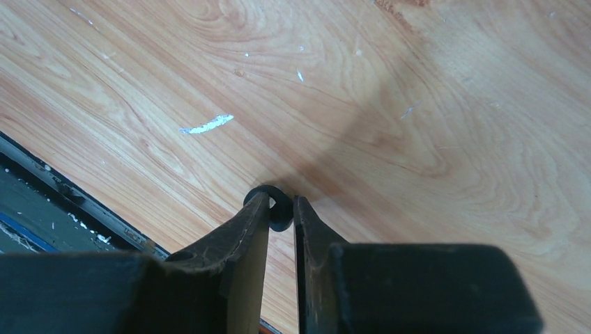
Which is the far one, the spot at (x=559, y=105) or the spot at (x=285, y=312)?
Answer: The spot at (x=285, y=312)
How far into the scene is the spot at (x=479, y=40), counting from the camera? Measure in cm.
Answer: Approximately 10.0 centimeters
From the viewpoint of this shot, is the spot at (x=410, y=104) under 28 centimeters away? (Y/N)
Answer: Y
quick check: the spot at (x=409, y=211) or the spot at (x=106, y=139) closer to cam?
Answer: The spot at (x=409, y=211)
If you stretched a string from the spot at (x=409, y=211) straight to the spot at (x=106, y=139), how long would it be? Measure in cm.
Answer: Approximately 17.3 centimeters
